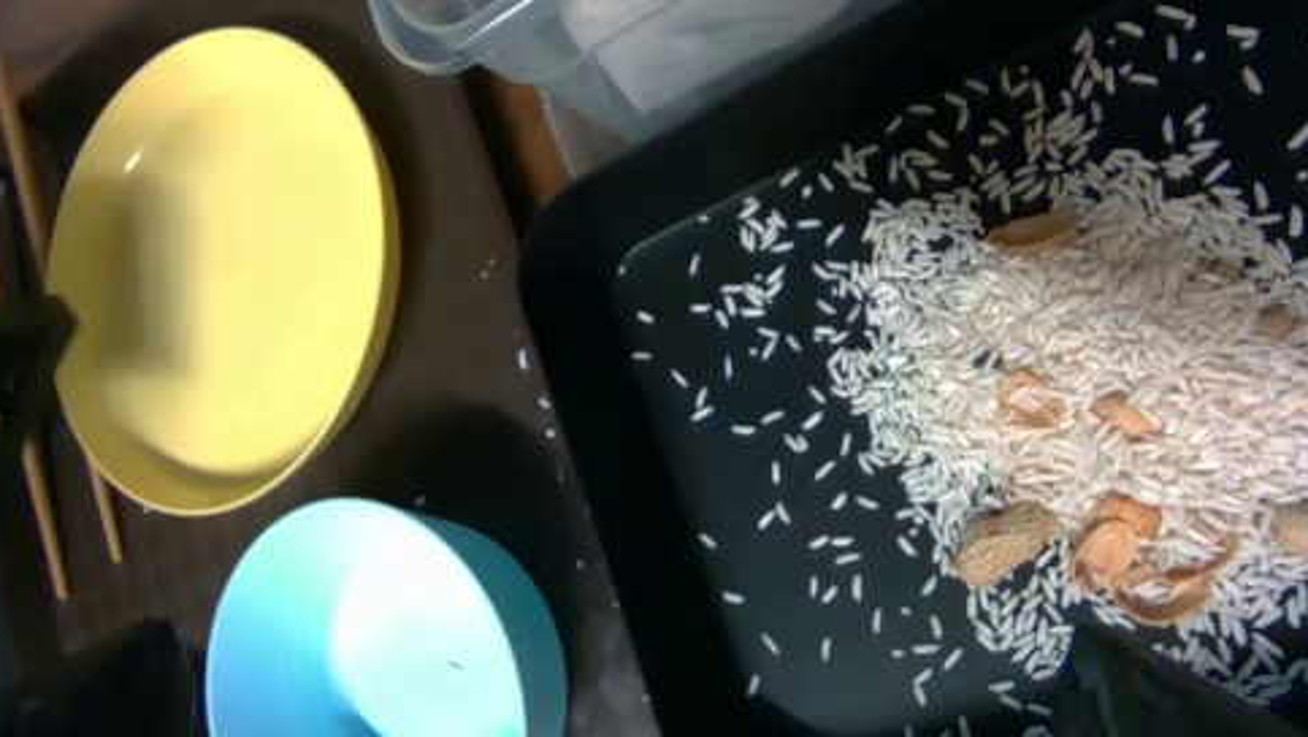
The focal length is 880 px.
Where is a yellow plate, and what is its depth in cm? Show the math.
Location: (226, 228)
Opposite edges: (222, 31), (222, 510)
Size in the image = 510 - 31 = 479 px
True size ≈ 18.0 cm
Distance = focal length * true size / size in the image = 880 * 18.0 / 479 = 33.1 cm
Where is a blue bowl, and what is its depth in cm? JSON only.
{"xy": [388, 665], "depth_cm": 29.8}
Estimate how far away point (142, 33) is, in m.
0.374
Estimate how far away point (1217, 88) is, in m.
0.203
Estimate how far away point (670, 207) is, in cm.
25.4
